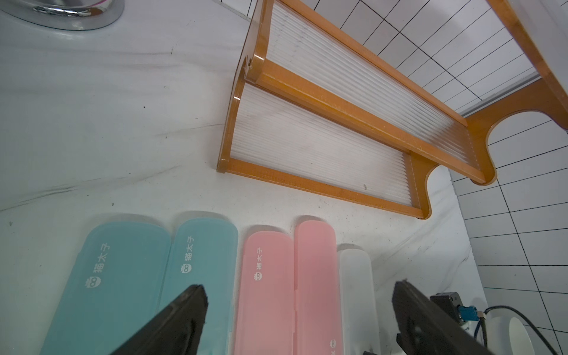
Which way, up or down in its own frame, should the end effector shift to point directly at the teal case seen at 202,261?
Down.
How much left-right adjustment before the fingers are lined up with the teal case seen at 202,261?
Left 10.6 cm.
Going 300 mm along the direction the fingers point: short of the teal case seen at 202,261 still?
No.
